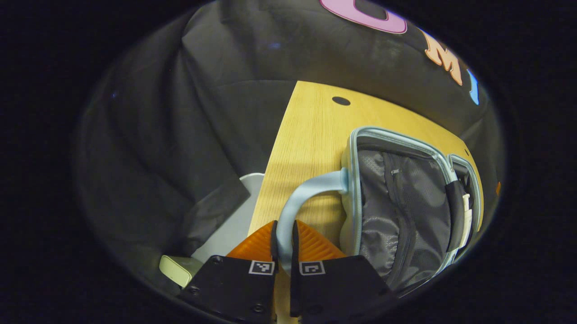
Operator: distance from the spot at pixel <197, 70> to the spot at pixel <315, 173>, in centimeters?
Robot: About 51.2 centimeters
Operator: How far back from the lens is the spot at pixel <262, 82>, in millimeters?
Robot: About 421 millimeters
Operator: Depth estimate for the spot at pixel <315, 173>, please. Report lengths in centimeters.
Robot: About 21.2 centimeters
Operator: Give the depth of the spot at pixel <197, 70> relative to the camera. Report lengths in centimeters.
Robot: About 30.2 centimeters
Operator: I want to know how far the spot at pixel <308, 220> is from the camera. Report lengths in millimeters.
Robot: About 160 millimeters
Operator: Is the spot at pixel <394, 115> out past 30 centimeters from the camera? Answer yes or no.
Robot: Yes
